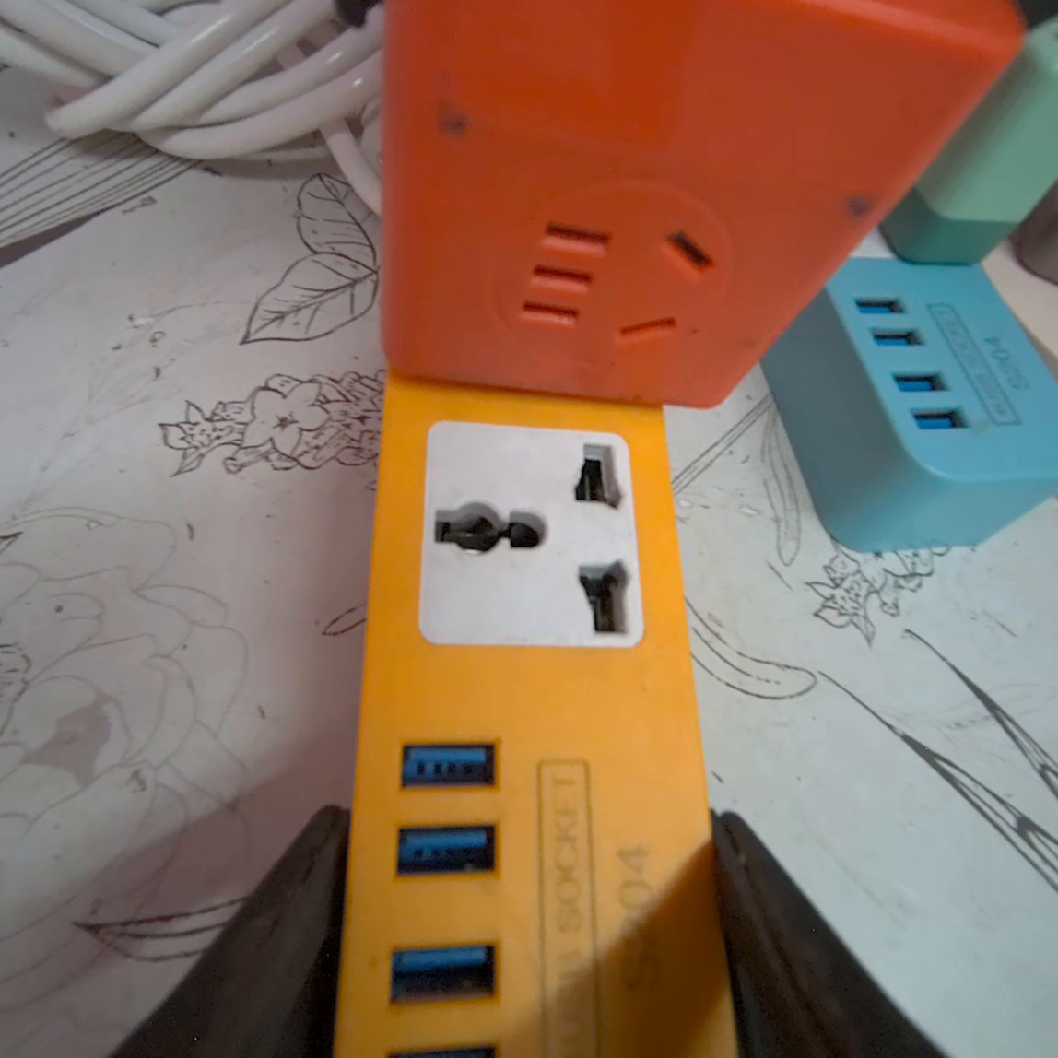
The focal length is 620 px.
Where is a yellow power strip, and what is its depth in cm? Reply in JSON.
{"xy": [529, 681], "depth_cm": 8.3}
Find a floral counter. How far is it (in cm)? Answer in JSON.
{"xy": [10, 623], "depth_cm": 11.4}
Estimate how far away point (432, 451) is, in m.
0.092
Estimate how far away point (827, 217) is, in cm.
7.0
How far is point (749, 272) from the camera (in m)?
0.076
